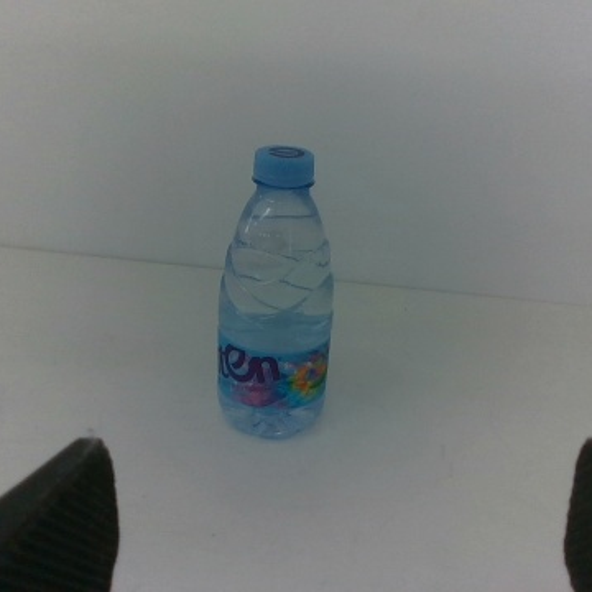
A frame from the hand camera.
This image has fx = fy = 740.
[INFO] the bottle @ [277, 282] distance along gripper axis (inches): 10.8
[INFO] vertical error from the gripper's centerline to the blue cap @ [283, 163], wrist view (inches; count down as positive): -0.1
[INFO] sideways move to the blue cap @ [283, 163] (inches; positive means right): -0.7
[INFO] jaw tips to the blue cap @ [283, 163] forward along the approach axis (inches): 11.0
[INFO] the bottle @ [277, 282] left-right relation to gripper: left
